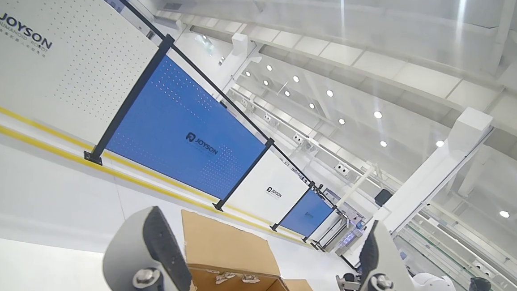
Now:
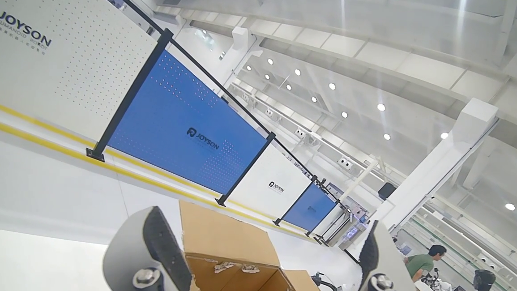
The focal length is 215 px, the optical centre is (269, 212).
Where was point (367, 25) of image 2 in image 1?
[365, 34]
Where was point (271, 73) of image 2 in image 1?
[270, 79]
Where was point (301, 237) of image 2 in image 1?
[298, 242]
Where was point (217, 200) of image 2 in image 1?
[215, 205]
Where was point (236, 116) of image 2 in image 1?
[234, 121]
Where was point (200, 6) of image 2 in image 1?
[200, 11]
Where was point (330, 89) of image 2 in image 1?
[328, 96]
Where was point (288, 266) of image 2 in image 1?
[287, 275]
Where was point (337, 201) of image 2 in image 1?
[334, 207]
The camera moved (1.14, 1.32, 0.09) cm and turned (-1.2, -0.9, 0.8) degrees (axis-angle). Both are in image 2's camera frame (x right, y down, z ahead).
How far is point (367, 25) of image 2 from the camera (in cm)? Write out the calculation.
In image 1: (365, 34)
Lens distortion: too large to triangulate
Depth ≈ 642.0 cm
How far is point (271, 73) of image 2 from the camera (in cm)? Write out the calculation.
In image 1: (270, 79)
Lens distortion: small
Corrected for the turn = (270, 79) rotated by (1.2, 0.9, -0.8) degrees = (271, 73)
Disparity in x = 271 - 271 = 0 px, too small to triangulate
Depth ≈ 958.4 cm
